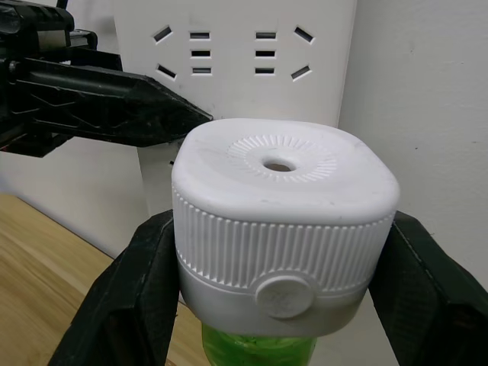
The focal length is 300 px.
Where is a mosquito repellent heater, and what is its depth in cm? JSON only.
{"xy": [284, 229], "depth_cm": 6.1}
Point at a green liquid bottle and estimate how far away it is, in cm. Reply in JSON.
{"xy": [260, 348], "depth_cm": 8.6}
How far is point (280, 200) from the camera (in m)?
0.062
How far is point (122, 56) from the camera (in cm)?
11.8
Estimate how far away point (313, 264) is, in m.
0.065
